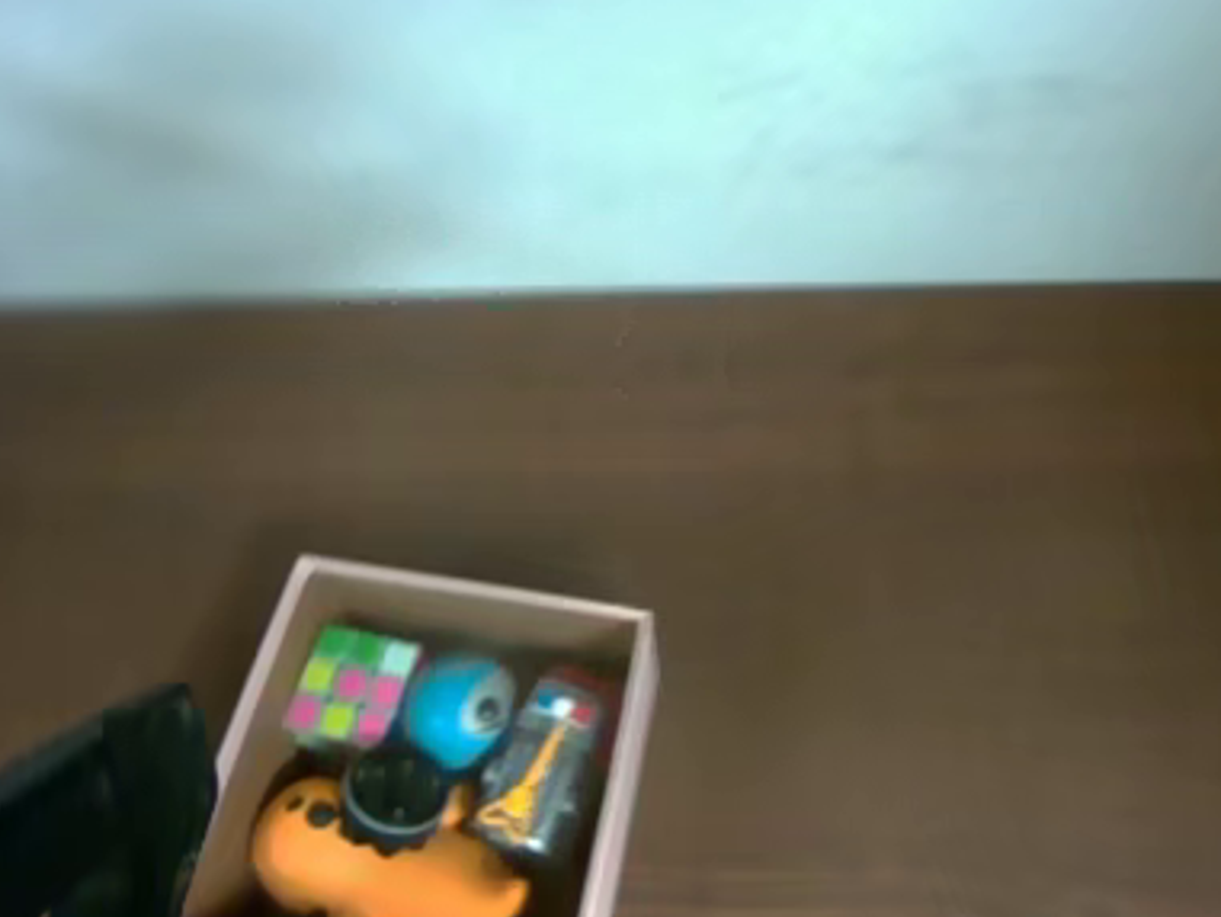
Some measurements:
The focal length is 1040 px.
### How wide is the toy vehicle at pixel (530, 809) from the gripper's point of view? Answer in a sentence.
For the toy vehicle at pixel (530, 809), the width is 4.3 cm.

### How far are the toy vehicle at pixel (530, 809) and the box at pixel (402, 601) from each other? Answer in a sentence.
A string stretched from the toy vehicle at pixel (530, 809) to the box at pixel (402, 601) would measure 12.7 cm.

### How far from the camera would you say the toy vehicle at pixel (530, 809) is? Answer in a sentence.
The distance between the lens and the toy vehicle at pixel (530, 809) is 50.1 cm.

